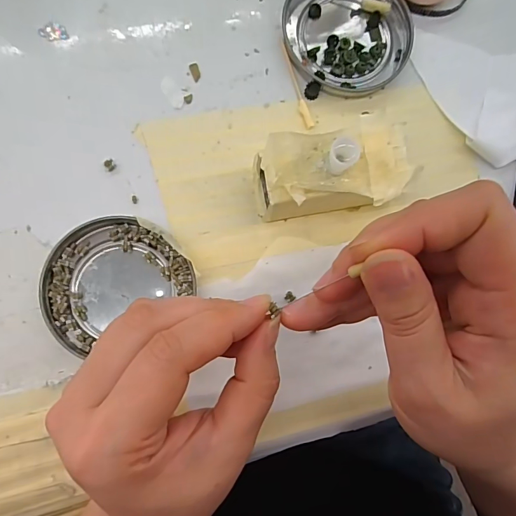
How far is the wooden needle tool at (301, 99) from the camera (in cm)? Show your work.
Opposite edges: (281, 49), (314, 127)
Physical span parallel to the image plane: about 5.2 cm
Span in the image = sqrt((314 - 281)^2 + (127 - 49)^2) = 85 px
Focal length: about 400 px
Depth = focal length * physical span / span in the image = 400 * 5.2 / 85 = 24.5 cm
